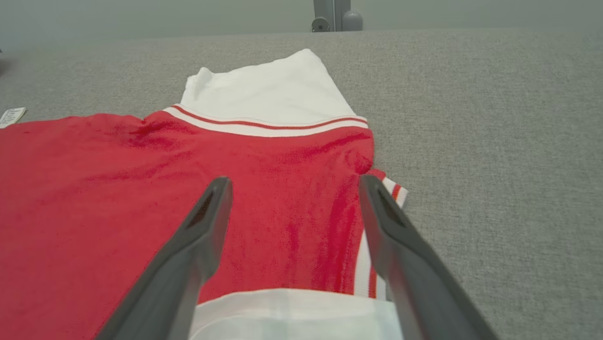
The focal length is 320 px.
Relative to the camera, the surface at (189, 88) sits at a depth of 26.0 centimeters.
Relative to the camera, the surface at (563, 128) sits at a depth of 21.1 centimeters.
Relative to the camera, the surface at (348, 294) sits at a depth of 14.9 centimeters.
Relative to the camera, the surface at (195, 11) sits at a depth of 61.9 centimeters.
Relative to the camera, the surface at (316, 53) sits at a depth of 30.2 centimeters.
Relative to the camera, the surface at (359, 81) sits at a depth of 26.2 centimeters.
